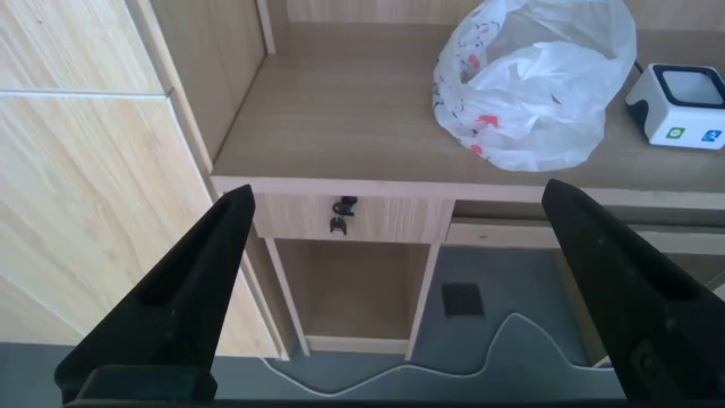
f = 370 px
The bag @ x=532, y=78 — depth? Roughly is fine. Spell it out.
Thirty-eight centimetres.
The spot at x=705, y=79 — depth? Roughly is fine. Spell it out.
Fifty centimetres.
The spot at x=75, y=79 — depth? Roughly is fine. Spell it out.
Thirty-six centimetres.
